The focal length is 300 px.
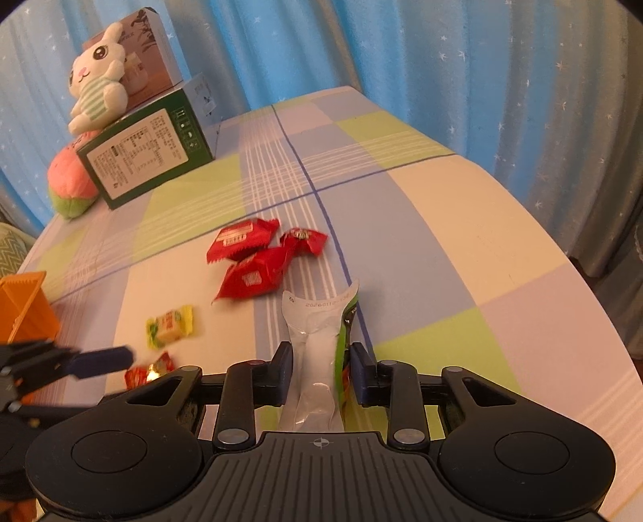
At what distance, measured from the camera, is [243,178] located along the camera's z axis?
34.6 cm

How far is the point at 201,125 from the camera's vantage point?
37.1 centimetres

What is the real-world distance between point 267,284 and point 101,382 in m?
0.18

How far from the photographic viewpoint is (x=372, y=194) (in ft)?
0.89

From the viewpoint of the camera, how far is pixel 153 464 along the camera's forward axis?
4.3 cm

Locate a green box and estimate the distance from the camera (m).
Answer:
(147,154), 0.368 m

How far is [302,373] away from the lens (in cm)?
13.3

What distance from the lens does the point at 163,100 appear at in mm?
323

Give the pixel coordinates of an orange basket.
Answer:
[25, 309]

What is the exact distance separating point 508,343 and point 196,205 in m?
0.34

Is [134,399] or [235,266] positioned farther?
[235,266]

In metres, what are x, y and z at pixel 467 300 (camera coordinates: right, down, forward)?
(0.097, 0.015, 0.181)

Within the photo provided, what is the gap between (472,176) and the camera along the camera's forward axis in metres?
0.26

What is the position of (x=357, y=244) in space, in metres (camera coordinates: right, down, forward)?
(0.028, -0.026, 0.235)

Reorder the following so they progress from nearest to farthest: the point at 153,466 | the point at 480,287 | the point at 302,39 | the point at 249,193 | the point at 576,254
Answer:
the point at 153,466 < the point at 480,287 < the point at 249,193 < the point at 302,39 < the point at 576,254

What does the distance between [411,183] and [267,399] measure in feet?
0.80

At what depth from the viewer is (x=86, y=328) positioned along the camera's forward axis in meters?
0.24

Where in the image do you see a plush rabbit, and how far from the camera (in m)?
(98, 92), 0.294 m

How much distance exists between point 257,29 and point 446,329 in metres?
0.74

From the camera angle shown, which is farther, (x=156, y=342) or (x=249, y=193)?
(x=249, y=193)
